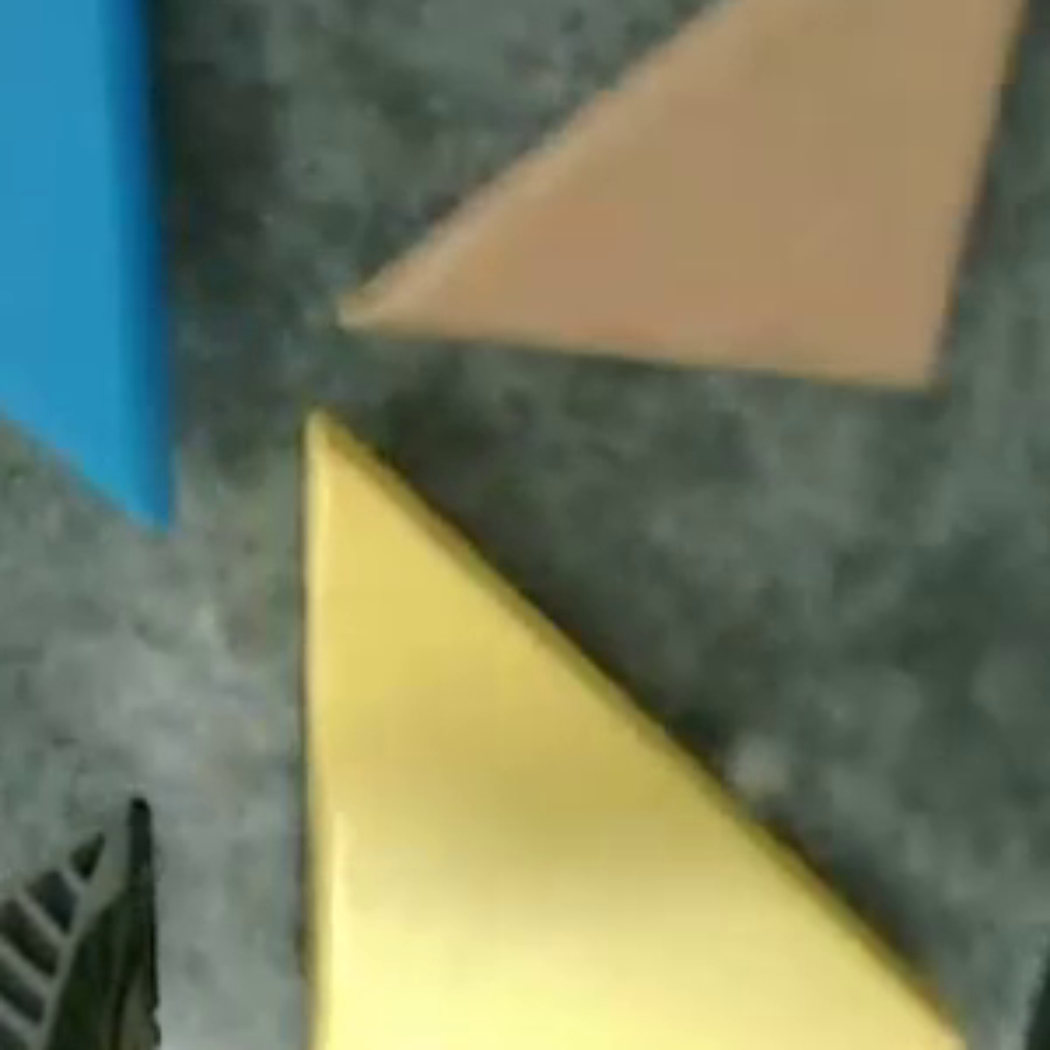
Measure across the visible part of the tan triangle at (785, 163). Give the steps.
True size ~ 3.0 cm
Edges: (679, 33), (939, 350)
Size in pixels = sqrt((939 - 679)**2 + (350 - 33)**2) = 410 px
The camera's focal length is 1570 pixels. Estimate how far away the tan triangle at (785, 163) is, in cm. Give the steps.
Depth = focal length * true size / size in pixels = 1570 * 3.0 / 410 = 11.5 cm
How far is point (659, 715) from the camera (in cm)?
13.2
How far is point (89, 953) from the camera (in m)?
0.11
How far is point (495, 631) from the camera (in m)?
0.12
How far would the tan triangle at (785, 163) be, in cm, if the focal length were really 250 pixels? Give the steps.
Depth = focal length * true size / size in pixels = 250 * 3.0 / 410 = 1.8 cm
